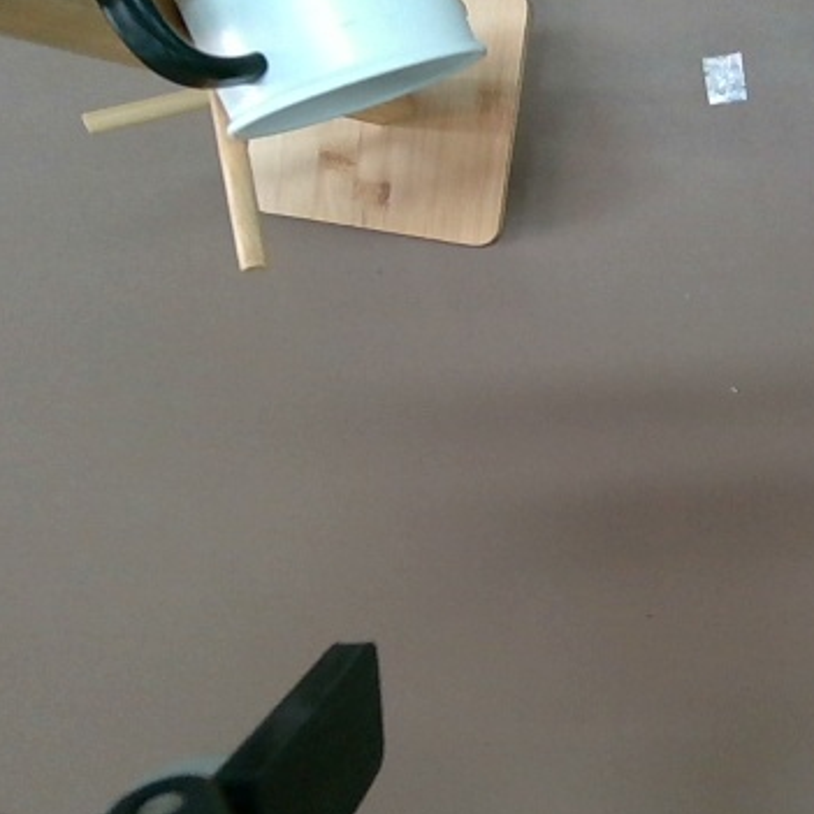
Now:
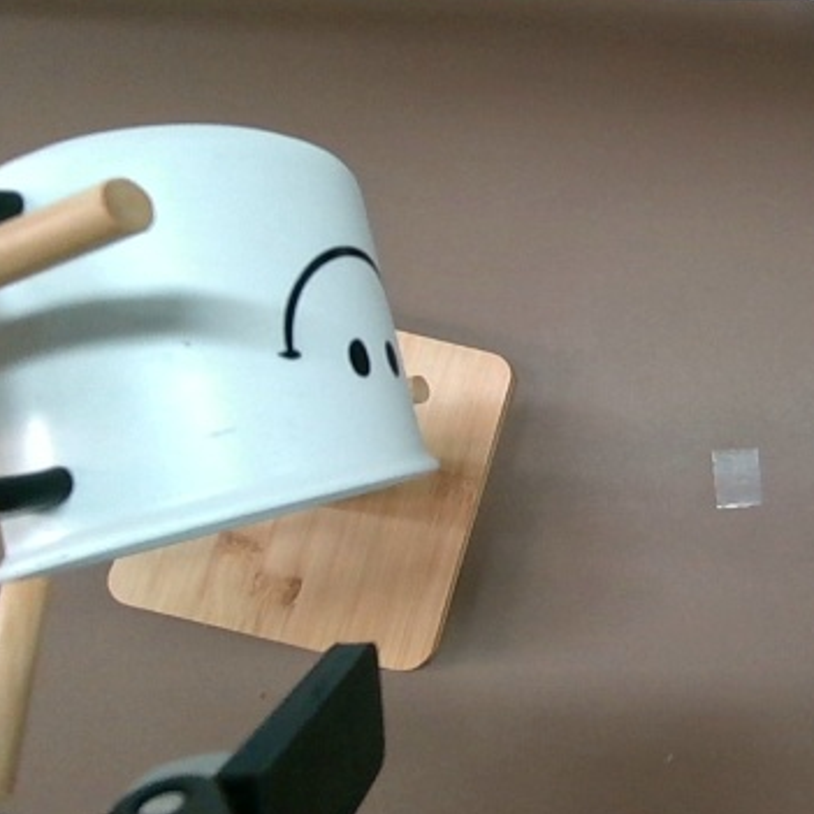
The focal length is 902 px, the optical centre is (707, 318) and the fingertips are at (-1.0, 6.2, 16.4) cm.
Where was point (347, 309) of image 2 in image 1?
out of view
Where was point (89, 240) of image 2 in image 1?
out of view
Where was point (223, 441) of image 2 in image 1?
[349, 29]
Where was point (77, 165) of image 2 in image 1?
out of view
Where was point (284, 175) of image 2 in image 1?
out of view
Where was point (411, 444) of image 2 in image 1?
[466, 32]
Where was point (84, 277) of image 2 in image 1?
out of view
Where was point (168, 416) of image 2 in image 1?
[312, 14]
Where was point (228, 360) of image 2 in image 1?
out of view
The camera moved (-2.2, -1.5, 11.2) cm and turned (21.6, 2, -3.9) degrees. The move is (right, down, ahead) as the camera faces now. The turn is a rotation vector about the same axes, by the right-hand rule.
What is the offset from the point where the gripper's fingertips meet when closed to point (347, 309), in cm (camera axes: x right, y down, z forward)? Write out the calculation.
Same point in image 1: out of view, so can't triangulate
Depth by eye ~ 21.0 cm
Right of the camera = (x - centre x) * depth / focal length = (347 - 707) * 21.0 / 902 = -8.4 cm
Down from the camera = (y - centre y) * depth / focal length = (309 - 318) * 21.0 / 902 = -0.2 cm
Offset = (right, down, depth) - fingertips = (-8.4, -0.2, 21.0) - (-1.0, 6.2, 16.4) = (-7.4, -6.4, 4.6) cm
Between the fingers? no
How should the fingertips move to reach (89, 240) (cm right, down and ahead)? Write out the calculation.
Same point in image 1: out of view, so can't triangulate
Depth by eye ~ 14.6 cm
Right of the camera = (x - centre x) * depth / focal length = (89 - 707) * 14.6 / 902 = -10.0 cm
Down from the camera = (y - centre y) * depth / focal length = (240 - 318) * 14.6 / 902 = -1.3 cm
Offset = (right, down, depth) - fingertips = (-10.0, -1.3, 14.6) - (-1.0, 6.2, 16.4) = (-9.0, -7.5, -1.8) cm
Between the fingers? no
